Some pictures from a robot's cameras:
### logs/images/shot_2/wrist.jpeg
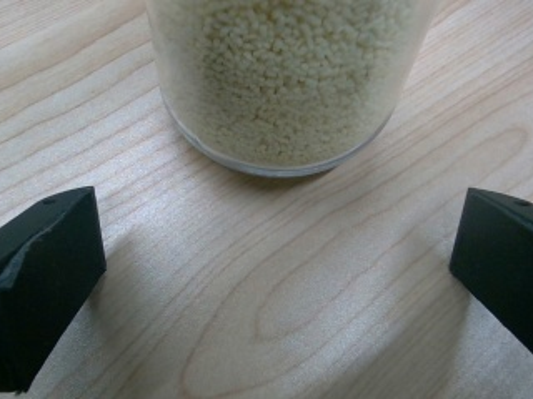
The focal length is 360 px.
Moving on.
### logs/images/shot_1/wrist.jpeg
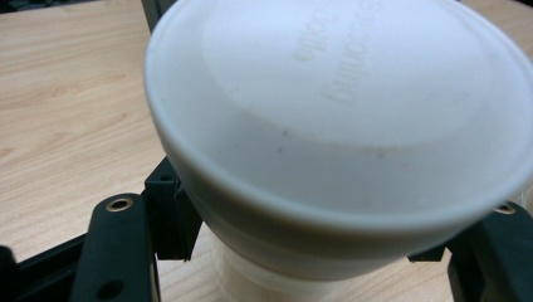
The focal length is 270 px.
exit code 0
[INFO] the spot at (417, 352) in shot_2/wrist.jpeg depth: 102 millimetres.
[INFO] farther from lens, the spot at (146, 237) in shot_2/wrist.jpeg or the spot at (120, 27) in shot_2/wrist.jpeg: The spot at (120, 27) in shot_2/wrist.jpeg.
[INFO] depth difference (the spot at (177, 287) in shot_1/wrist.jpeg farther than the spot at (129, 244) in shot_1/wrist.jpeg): 81 millimetres.
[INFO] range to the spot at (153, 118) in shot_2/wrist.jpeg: 128 millimetres.
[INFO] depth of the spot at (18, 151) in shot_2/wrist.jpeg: 119 millimetres.
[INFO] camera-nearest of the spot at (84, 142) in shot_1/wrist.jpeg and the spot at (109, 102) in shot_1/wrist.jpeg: The spot at (84, 142) in shot_1/wrist.jpeg.
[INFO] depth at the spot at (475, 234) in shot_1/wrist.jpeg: 67 millimetres.
